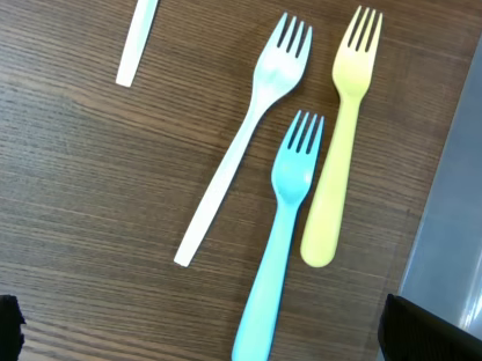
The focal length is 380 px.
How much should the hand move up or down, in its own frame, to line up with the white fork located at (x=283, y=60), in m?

The gripper's vertical error to the white fork located at (x=283, y=60), expressed in its own frame, is 0.039 metres up.

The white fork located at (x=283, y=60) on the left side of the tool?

No

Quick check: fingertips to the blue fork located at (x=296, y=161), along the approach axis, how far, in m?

Close to 0.140 metres.

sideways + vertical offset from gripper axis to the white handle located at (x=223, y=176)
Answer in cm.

You'd move 1.3 centimetres to the right and 2.5 centimetres down.

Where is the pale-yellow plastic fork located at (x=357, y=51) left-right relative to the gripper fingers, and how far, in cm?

Roughly 9.8 centimetres to the right.

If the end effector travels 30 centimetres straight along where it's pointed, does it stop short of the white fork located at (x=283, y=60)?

No

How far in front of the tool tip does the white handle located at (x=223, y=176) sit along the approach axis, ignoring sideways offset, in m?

That'd be 0.134 metres.

